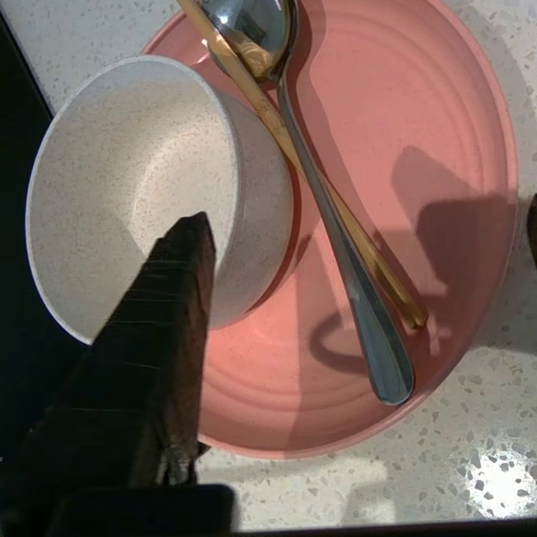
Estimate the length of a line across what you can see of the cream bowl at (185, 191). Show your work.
Actual size ≈ 11.8 cm
Edges: (26, 209), (289, 180)
Apparent size = √((289 - 26)² + (209 - 180)²) = 265 px
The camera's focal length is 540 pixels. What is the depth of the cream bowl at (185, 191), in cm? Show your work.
Distance = focal length · actual size / apparent size = 540 · 11.8 / 265 = 24.0 cm
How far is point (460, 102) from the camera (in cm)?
19.9
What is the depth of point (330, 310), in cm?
22.1
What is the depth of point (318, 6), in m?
0.232
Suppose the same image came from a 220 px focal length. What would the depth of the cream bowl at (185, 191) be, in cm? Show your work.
Distance = focal length · actual size / apparent size = 220 · 11.8 / 265 = 9.8 cm
